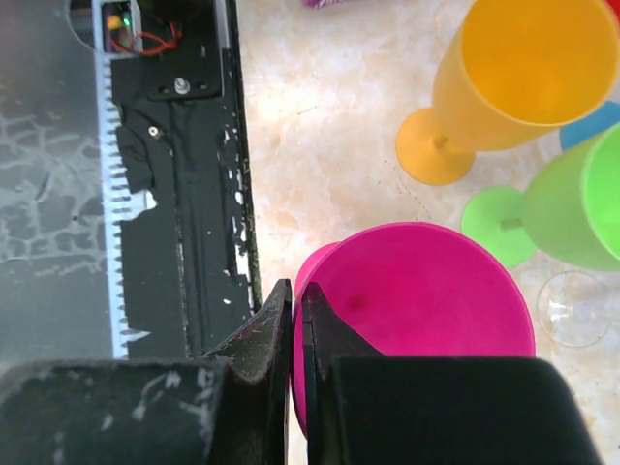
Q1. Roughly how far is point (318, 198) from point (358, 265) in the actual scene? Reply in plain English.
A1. The estimated distance from point (358, 265) to point (318, 198) is 7.7 inches.

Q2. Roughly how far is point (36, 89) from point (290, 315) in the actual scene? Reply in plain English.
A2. The estimated distance from point (290, 315) to point (36, 89) is 15.1 inches.

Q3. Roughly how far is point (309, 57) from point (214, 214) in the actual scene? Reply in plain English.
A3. The estimated distance from point (214, 214) to point (309, 57) is 6.9 inches.

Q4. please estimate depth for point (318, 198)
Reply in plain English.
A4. The distance from the camera to point (318, 198) comes out to 13.8 inches.

